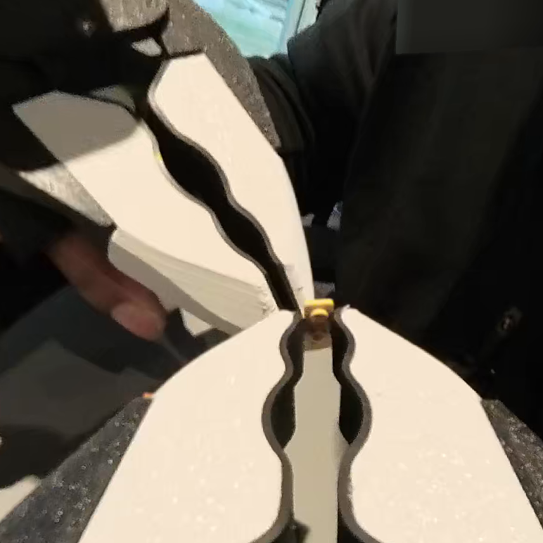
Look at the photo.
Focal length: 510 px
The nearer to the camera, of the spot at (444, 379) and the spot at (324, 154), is the spot at (444, 379).
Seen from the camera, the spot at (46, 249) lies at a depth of 6.2 inches.
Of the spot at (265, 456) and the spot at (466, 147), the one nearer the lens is the spot at (265, 456).
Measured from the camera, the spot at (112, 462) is 3.1 inches away.
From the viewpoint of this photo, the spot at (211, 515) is 2.7 inches away.
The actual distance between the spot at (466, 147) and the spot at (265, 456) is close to 10.9 inches.
